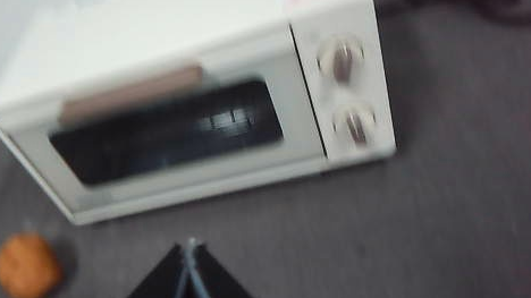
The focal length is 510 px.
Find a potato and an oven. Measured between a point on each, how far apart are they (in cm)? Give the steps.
Potato: pixel (28, 265), depth: about 52.7 cm
Oven: pixel (195, 74), depth: about 42.3 cm
Offset in the image plane: about 24.9 cm
Depth offset = 52.7 - 42.3 = 10.4 cm
Distance = sqrt(offset in the image plane^2 + depth offset^2) = sqrt(24.9^2 + 10.4^2) = 27.0 cm
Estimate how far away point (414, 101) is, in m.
0.576
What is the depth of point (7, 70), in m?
0.523
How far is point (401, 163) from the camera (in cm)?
52.1
